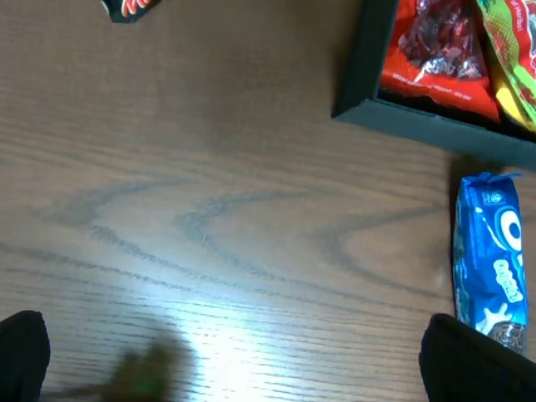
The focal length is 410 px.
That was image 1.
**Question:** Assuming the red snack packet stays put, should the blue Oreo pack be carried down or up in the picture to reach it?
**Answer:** up

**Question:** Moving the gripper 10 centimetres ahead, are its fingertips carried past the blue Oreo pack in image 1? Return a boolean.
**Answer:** false

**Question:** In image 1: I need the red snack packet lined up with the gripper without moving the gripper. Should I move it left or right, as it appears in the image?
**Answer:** left

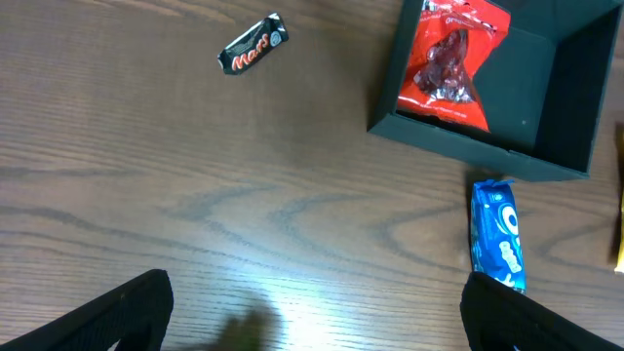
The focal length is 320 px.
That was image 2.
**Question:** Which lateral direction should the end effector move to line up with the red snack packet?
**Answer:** right

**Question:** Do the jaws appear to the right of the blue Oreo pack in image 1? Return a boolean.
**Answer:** false

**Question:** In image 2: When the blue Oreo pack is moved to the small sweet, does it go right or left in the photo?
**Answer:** left

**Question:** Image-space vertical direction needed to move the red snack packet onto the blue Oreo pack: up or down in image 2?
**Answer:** down

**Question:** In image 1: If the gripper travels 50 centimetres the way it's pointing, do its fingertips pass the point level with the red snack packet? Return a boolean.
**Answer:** true

